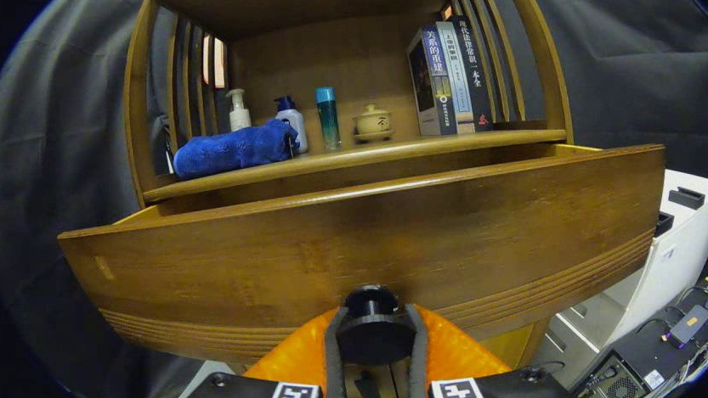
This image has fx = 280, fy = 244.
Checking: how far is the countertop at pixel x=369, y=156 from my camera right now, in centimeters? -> 26.8 cm
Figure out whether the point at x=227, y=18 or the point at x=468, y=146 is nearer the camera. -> the point at x=468, y=146
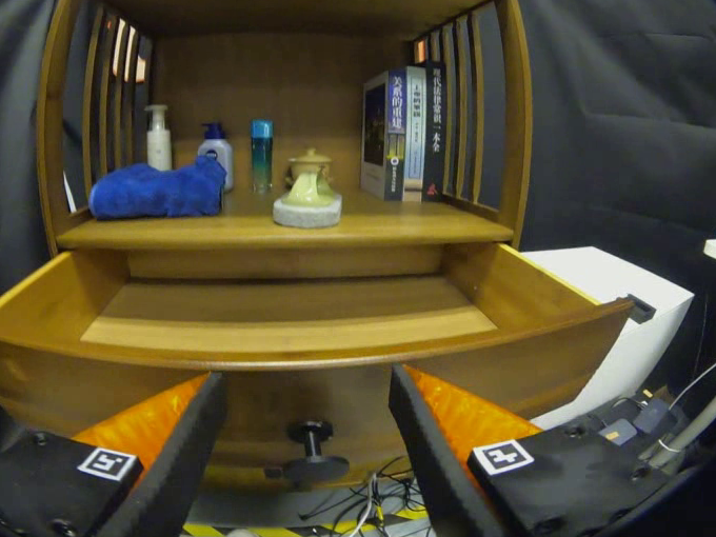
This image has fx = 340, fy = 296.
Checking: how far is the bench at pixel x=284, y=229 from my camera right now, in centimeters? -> 35.3 cm
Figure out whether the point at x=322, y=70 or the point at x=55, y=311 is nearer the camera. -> the point at x=55, y=311
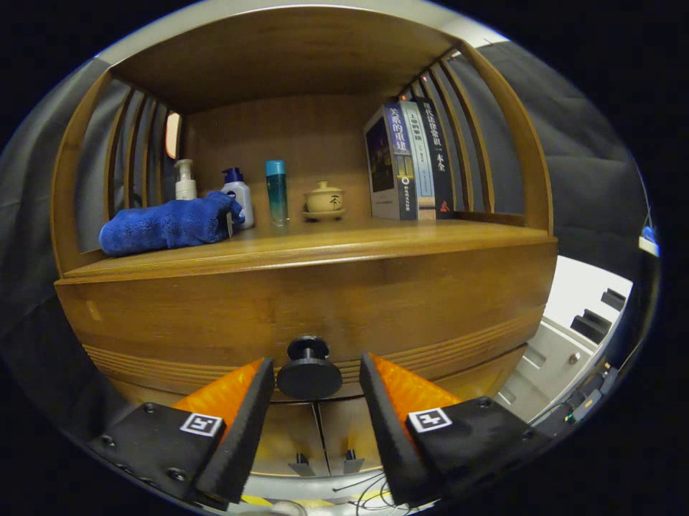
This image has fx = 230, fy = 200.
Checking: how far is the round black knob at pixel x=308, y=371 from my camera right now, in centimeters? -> 12.4 cm
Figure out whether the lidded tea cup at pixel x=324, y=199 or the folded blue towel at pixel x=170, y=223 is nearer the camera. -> the folded blue towel
